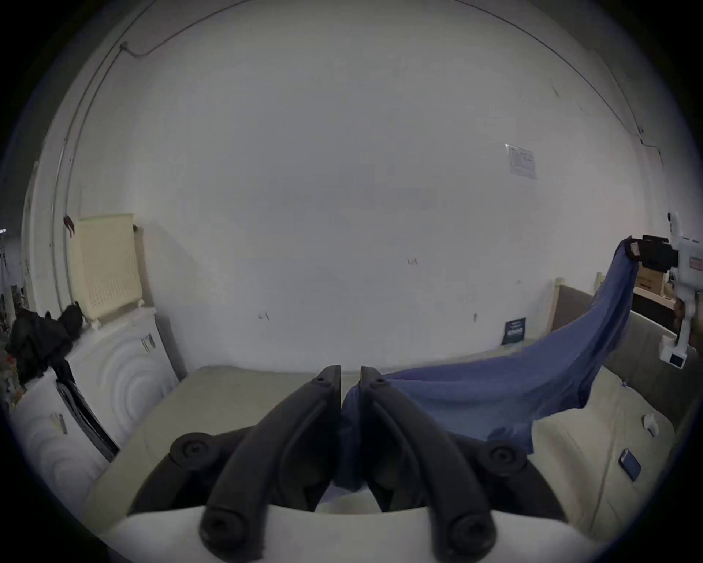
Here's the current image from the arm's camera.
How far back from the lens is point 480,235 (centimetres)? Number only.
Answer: 81.1
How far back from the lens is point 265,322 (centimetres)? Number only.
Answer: 87.7
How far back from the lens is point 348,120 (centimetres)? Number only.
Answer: 70.0
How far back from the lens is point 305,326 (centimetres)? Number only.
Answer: 87.9
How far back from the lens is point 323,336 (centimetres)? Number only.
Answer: 88.9
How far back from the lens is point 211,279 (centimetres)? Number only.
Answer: 83.3
